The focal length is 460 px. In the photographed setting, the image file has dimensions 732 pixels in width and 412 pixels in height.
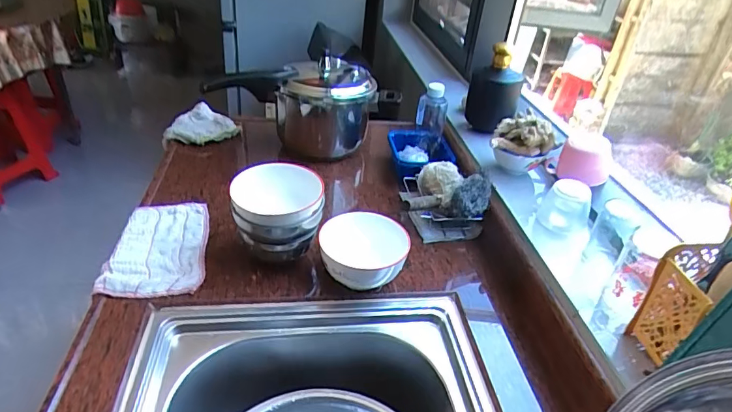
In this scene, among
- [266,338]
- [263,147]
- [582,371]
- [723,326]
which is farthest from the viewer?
[263,147]

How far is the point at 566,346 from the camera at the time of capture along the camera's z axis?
0.545 meters

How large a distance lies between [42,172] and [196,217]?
201.0cm

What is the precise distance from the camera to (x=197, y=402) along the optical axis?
60.7cm

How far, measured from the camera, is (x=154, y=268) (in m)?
0.673

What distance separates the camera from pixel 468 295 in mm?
677

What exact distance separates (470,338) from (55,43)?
209.3cm

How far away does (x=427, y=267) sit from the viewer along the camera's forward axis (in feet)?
2.398

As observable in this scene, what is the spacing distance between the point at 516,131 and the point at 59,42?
1986 mm

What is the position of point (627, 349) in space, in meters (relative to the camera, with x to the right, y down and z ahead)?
(0.306, 0.169, 0.538)

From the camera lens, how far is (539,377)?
563 mm

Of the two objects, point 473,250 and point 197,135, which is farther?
point 197,135

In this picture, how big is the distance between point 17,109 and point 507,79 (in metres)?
2.302

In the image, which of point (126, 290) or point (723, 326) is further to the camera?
point (126, 290)

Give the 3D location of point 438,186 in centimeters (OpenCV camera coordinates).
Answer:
(12.6, -3.5, 80.5)

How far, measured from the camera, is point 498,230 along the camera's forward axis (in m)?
0.758

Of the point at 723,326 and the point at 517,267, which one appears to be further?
the point at 517,267

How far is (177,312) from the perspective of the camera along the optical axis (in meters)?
0.620

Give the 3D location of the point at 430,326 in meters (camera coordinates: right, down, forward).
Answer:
(0.092, 0.174, 0.660)

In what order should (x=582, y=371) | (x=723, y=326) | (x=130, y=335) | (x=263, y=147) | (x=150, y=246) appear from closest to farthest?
(x=723, y=326), (x=582, y=371), (x=130, y=335), (x=150, y=246), (x=263, y=147)

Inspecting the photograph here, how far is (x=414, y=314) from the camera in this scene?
669mm

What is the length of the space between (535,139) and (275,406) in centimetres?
57.0

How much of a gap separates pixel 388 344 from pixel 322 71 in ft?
1.873
